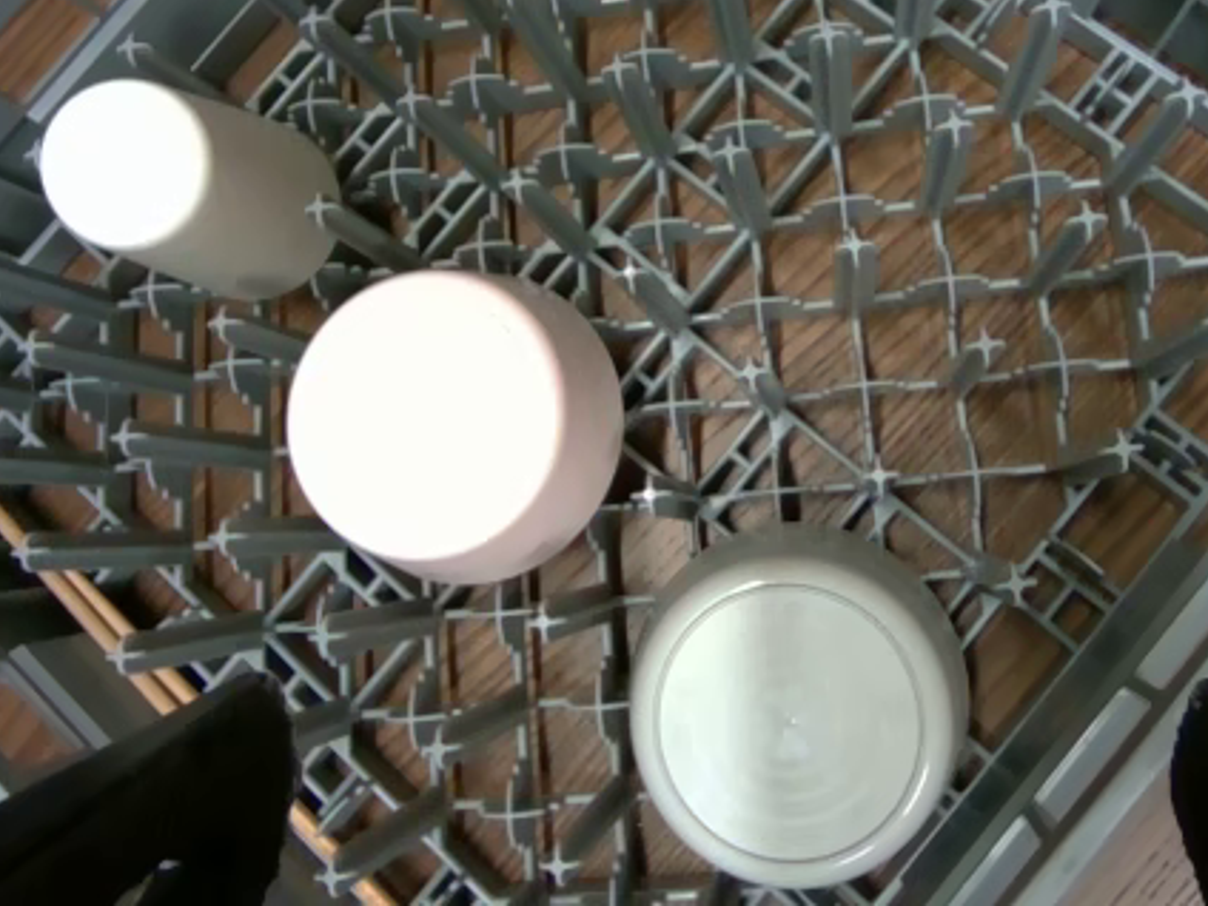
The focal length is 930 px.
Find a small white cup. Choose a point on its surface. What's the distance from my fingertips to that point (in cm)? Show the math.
Where the fingertips would meet: at (727, 728), depth: about 9.5 cm
Small white cup: at (183, 180), depth: about 30.3 cm
Ahead = object depth - fingertip depth = 30.3 - 9.5 = 20.8 cm
Right of the fingertips: about -18.0 cm
Down from the fingertips: about -10.4 cm
Total distance = sqrt(ahead^2 + right^2 + down^2) = sqrt(20.8^2 + (-18.0)^2 + (-10.4)^2) = 29.4 cm
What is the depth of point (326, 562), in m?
0.387
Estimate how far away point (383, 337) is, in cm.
31.3
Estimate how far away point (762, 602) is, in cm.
28.2
